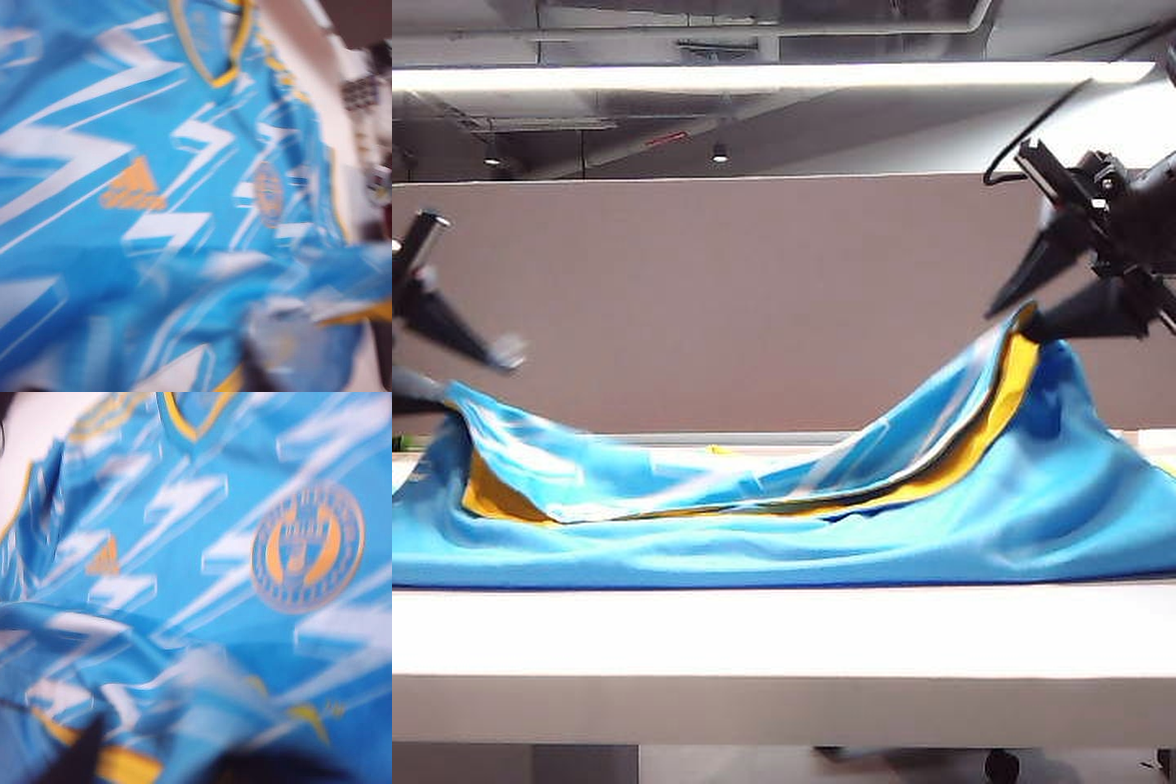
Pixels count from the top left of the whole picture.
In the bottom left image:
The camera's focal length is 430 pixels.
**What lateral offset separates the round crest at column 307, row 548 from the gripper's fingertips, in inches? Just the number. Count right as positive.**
+2.4

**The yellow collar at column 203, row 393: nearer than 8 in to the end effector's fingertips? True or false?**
False.

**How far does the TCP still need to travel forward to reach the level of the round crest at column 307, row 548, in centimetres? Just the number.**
14.6

